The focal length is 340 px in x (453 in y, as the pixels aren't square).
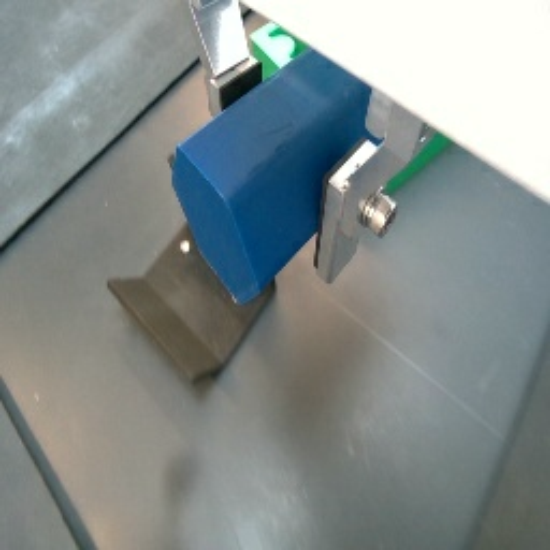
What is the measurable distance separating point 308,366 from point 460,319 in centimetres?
13.9

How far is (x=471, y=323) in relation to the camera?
0.292m

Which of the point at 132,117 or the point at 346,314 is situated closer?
the point at 346,314

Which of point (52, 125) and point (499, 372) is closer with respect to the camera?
point (499, 372)

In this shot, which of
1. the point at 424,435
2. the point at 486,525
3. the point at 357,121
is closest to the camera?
the point at 357,121

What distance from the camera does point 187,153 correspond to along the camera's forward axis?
10.7 centimetres

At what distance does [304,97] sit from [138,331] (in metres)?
0.271

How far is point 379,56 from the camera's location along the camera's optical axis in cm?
6.4

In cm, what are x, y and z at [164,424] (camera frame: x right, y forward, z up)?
(-9.1, 29.0, -9.7)

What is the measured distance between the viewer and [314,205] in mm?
121

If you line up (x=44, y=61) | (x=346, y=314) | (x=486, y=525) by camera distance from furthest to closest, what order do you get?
1. (x=44, y=61)
2. (x=346, y=314)
3. (x=486, y=525)

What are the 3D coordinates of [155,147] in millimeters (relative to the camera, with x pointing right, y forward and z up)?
(-149, 439, 126)

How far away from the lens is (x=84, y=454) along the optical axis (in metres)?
0.288

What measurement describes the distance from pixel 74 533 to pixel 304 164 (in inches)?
11.43

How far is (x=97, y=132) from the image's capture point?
43.7 cm

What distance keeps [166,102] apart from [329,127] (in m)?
0.425

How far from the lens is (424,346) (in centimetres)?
28.9

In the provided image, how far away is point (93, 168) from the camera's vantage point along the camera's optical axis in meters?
0.437

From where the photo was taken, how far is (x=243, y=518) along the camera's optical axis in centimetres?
25.3

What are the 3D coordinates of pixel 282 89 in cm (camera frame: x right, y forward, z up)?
(0.5, 11.9, 5.0)

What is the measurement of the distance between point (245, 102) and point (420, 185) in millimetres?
298

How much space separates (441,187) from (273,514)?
0.292 metres

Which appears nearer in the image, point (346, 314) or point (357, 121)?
point (357, 121)
